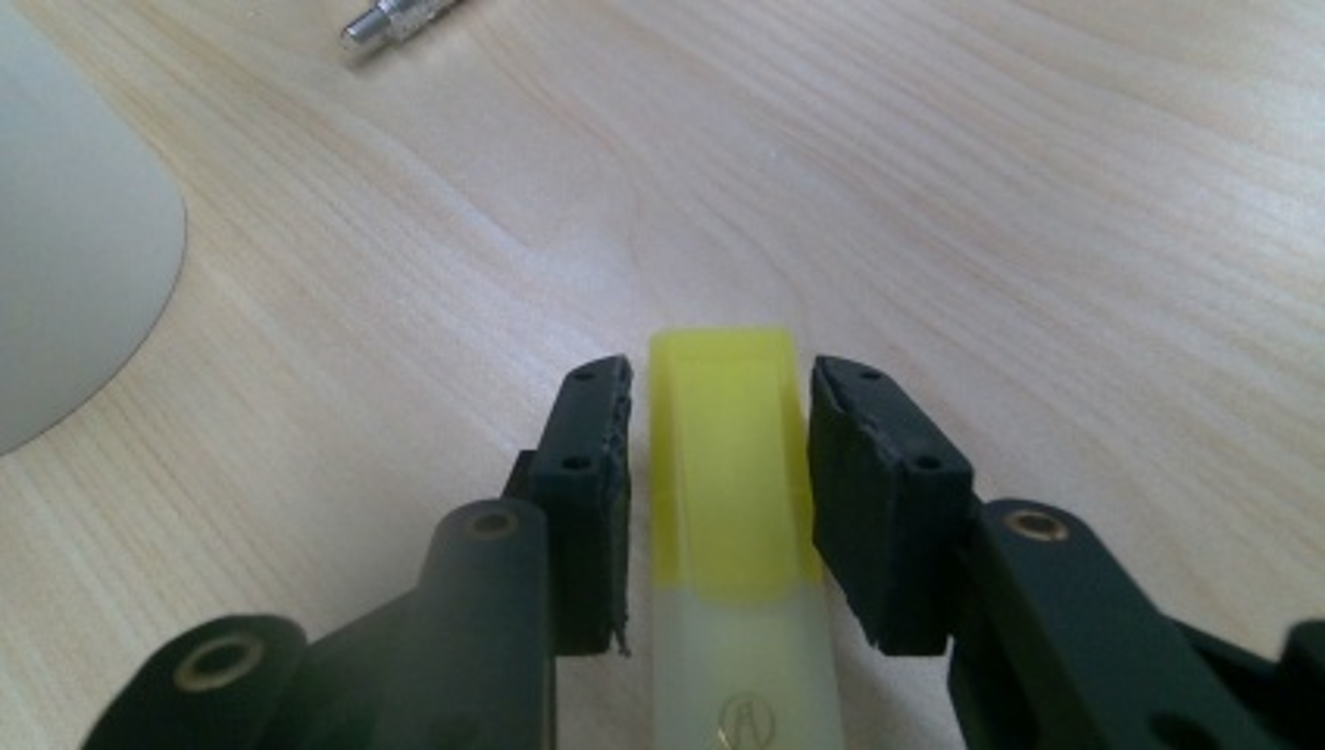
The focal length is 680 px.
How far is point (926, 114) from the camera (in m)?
0.144
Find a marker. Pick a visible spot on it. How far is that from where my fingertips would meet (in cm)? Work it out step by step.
Where the fingertips would meet: pixel (715, 413), depth: about 11.2 cm
Marker: pixel (735, 517), depth: about 8.7 cm
Forward = object depth - fingertip depth = 8.7 - 11.2 = -2.5 cm
Right of the fingertips: about 0.1 cm
Down from the fingertips: about 1.2 cm
Distance = sqrt(forward^2 + right^2 + down^2) = sqrt((-2.5)^2 + 0.1^2 + 1.2^2) = 2.8 cm
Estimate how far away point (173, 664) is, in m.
0.054
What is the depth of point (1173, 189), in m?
0.135
